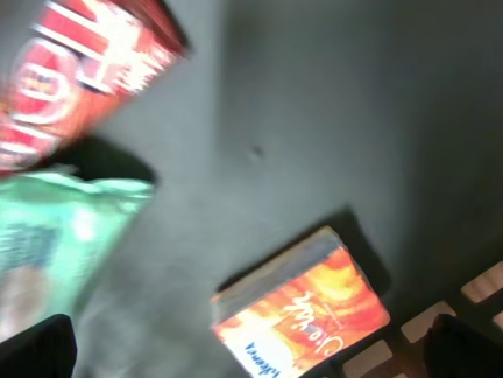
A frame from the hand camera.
Question: Is the red packet at (285, 327) less than 70 millimeters away from the gripper tips or not?
Answer: nope

Question: Is the green packet at (52, 219) less than 200 millimeters away from the gripper tips or not?
Answer: yep

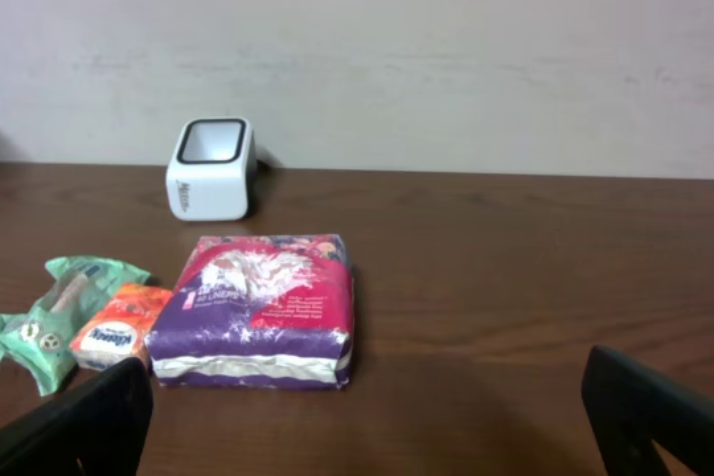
Question: Is the teal packet less than 400 millimeters away from the gripper tips or not?
Answer: yep

